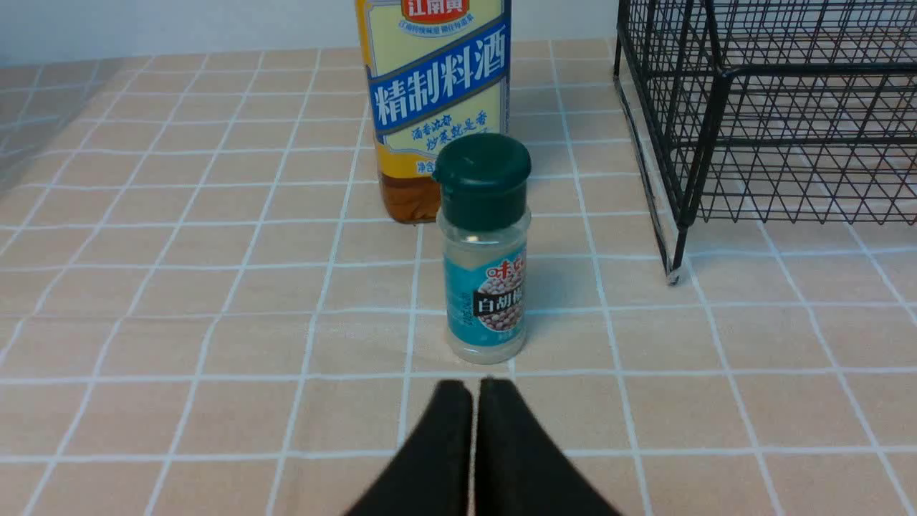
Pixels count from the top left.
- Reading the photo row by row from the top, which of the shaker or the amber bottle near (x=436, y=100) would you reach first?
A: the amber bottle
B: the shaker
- A
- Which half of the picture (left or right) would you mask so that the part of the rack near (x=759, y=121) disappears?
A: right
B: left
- A
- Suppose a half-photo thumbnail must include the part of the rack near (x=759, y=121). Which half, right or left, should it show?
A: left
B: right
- B
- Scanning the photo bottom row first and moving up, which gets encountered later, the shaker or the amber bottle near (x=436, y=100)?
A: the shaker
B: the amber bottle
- B
